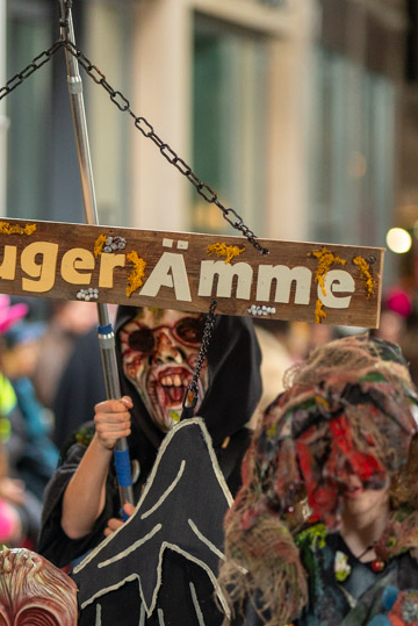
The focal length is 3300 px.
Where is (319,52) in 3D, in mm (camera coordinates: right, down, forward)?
(1190, -2791, 35546)

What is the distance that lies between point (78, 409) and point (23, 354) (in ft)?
3.57

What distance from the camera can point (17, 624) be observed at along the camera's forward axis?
6828 mm

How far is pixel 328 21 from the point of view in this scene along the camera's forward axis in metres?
35.9

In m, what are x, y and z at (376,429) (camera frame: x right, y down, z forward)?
(0.29, 0.20, 5.72)

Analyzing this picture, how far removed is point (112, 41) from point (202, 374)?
61.3 feet

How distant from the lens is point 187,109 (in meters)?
28.3

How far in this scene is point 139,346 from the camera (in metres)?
7.82

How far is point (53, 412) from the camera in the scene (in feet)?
55.6

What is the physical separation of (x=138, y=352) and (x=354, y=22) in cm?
3167

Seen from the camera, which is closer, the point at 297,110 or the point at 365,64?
the point at 297,110

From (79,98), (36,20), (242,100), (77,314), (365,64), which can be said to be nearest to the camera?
(79,98)

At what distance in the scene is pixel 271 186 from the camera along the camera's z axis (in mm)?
33403

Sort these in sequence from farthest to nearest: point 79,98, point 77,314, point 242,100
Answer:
1. point 242,100
2. point 77,314
3. point 79,98

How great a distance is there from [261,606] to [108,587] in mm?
1445

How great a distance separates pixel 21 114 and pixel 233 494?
15.7m

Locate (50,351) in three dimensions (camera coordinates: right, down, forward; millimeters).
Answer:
(-904, 218, 18818)

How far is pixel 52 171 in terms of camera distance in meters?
24.3

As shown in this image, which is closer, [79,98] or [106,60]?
[79,98]

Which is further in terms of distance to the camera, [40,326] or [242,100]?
[242,100]

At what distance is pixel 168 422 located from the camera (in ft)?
25.3

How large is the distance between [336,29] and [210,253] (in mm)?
29733

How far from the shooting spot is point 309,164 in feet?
115
